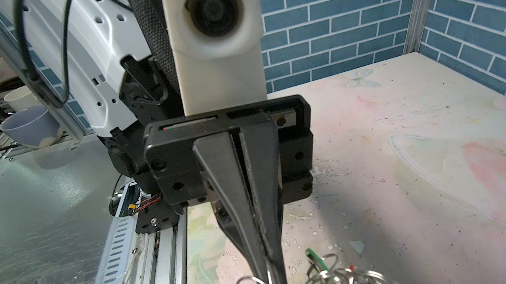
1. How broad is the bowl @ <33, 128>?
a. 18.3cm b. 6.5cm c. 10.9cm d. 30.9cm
c. 10.9cm
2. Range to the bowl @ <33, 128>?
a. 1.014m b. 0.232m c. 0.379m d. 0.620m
d. 0.620m
